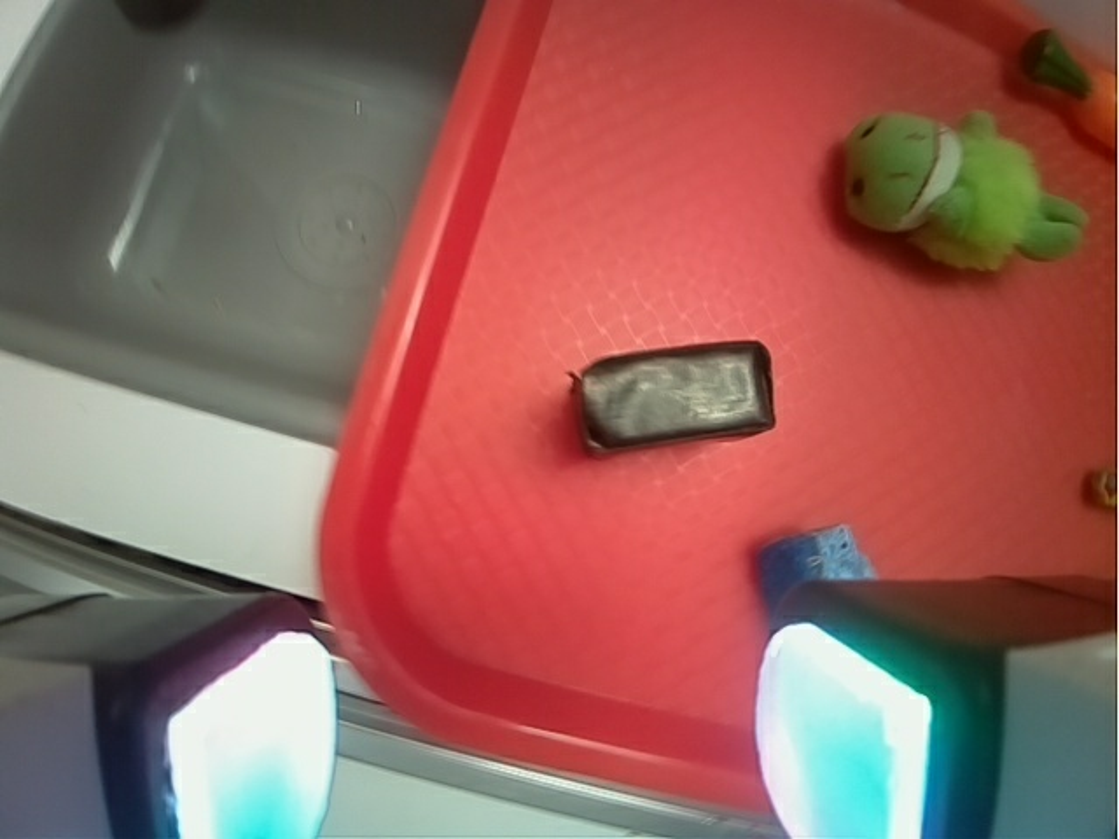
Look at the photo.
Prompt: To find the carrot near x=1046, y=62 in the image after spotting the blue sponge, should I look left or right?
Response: Right.

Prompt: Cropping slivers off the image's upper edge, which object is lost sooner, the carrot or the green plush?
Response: The carrot.

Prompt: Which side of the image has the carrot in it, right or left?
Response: Right.

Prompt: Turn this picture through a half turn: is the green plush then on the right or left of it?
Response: Left.

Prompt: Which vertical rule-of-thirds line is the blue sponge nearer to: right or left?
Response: Right.

